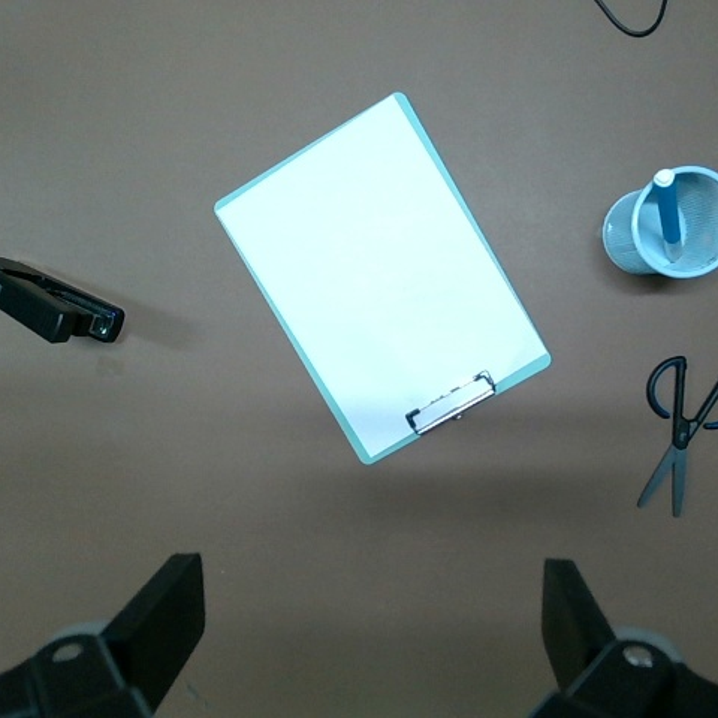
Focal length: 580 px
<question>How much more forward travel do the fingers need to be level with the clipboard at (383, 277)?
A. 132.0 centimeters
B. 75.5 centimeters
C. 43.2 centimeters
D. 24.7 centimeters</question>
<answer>C</answer>
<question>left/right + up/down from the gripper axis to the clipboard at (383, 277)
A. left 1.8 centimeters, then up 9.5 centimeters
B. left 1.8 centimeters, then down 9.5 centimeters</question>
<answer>A</answer>
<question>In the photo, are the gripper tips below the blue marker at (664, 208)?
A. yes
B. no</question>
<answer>A</answer>
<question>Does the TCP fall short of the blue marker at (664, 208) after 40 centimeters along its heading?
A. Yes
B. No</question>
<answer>B</answer>
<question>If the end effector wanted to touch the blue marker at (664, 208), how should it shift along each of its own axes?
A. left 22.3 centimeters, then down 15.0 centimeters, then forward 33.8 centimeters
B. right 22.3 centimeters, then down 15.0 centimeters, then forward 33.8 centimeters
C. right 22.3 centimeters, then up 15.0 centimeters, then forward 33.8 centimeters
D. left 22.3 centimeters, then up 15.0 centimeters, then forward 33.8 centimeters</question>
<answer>C</answer>
